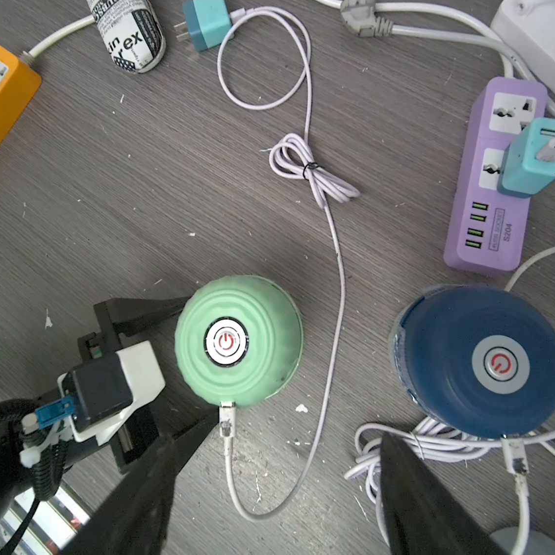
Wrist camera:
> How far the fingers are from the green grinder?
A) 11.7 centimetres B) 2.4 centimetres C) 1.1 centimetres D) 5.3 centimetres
A
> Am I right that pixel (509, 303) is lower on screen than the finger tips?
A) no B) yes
A
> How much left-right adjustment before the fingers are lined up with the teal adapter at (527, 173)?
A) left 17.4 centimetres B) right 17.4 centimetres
B
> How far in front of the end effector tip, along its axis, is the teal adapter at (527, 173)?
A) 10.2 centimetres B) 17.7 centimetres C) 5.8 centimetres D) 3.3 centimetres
B
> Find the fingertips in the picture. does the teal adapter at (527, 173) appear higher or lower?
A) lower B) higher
B
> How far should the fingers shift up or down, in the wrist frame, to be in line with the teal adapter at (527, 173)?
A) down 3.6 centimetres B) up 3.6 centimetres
B
